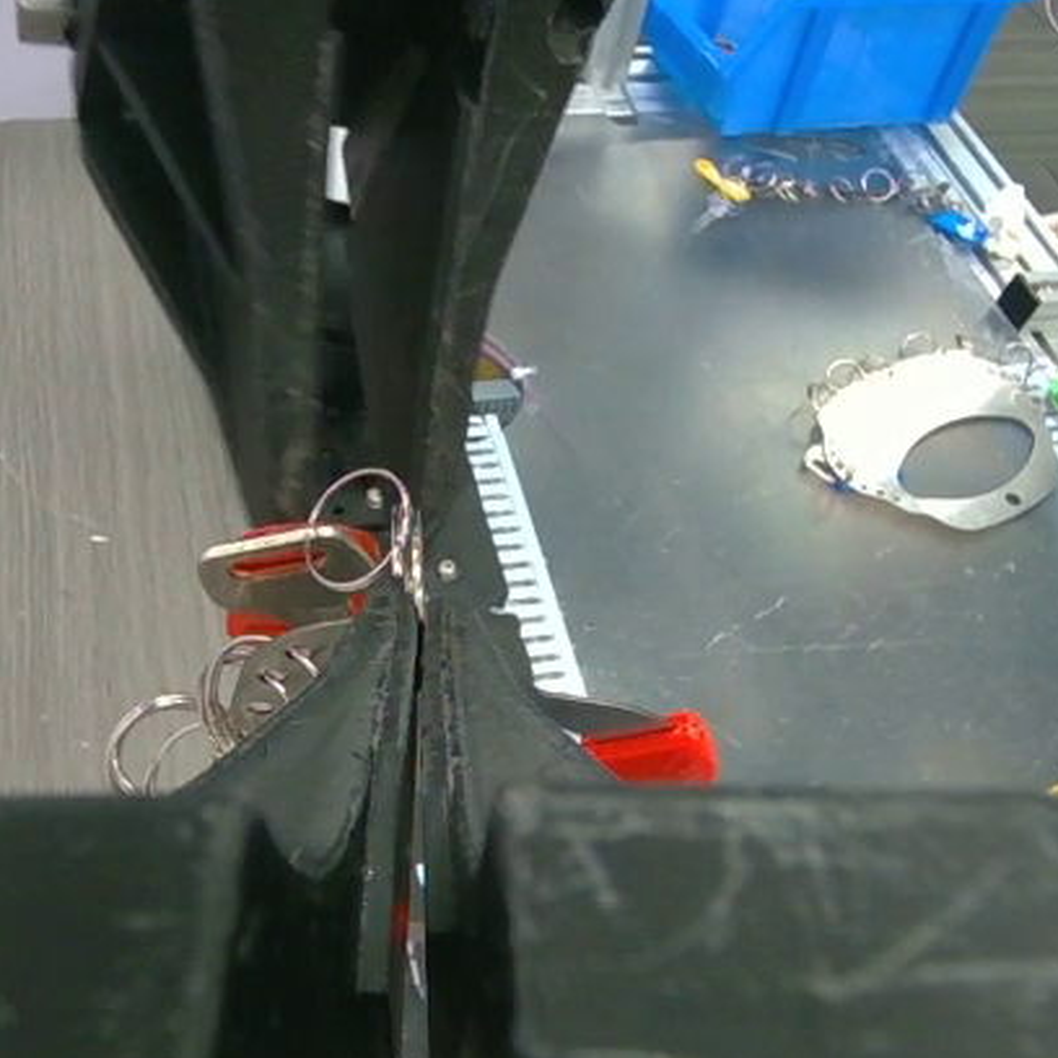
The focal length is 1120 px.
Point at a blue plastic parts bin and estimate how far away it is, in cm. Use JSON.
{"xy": [825, 9], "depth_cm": 76.5}
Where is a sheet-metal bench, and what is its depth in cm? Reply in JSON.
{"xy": [784, 574], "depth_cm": 60.5}
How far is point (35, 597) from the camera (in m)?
0.55
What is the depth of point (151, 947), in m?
0.03
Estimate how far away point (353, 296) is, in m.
0.19
